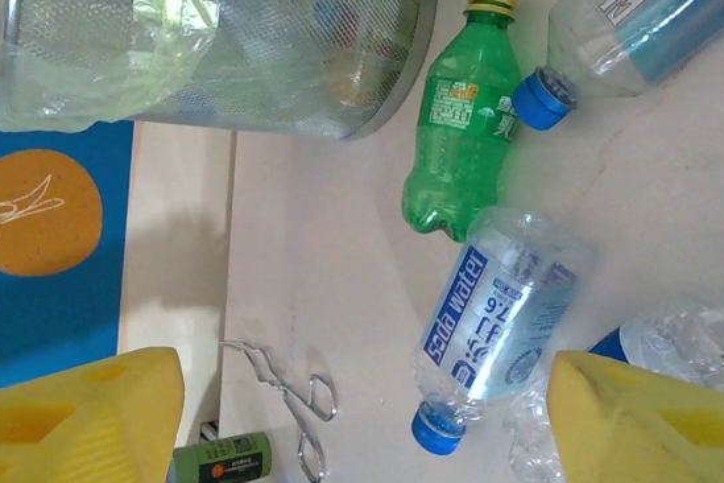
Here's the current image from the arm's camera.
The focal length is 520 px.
Query: If the green bottle at (464,126) were slid right in the camera's view with the gripper held still, would the two get closer?
Result: No
Query: Seen from the wrist camera, should the robot steer its gripper right or left to approach the green bottle at (464,126)?
Result: Right
